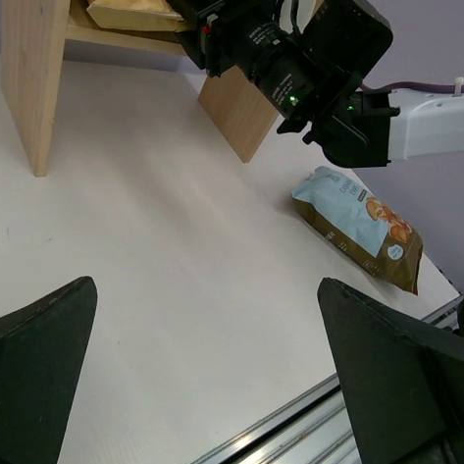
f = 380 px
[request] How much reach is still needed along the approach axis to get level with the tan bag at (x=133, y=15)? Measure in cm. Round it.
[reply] 33 centimetres
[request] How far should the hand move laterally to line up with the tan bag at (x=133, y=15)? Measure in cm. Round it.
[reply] 8 centimetres left
